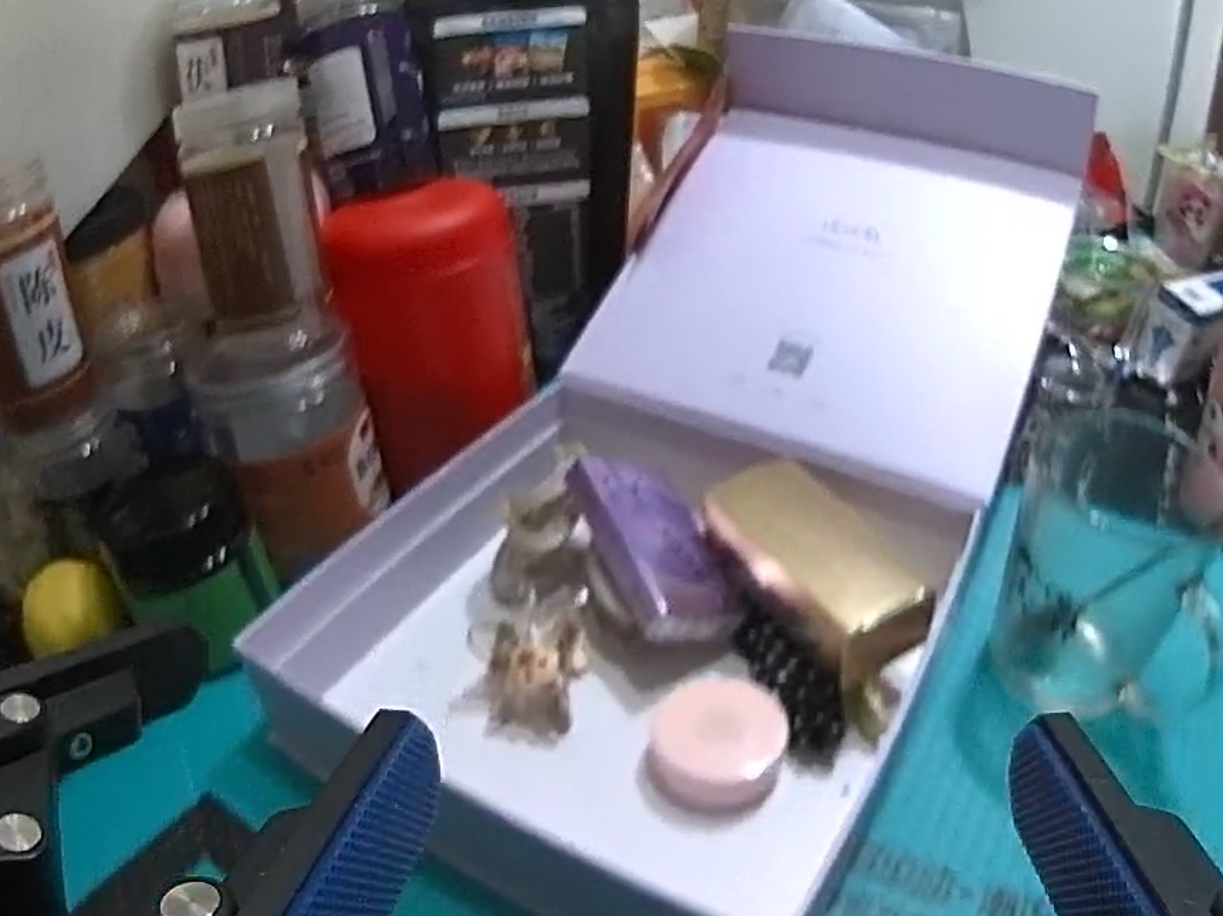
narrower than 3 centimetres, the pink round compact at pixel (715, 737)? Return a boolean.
False
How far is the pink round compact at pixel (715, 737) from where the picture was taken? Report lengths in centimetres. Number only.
30.7
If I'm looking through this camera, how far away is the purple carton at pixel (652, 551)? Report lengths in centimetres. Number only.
35.2
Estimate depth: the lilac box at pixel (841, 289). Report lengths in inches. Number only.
17.1
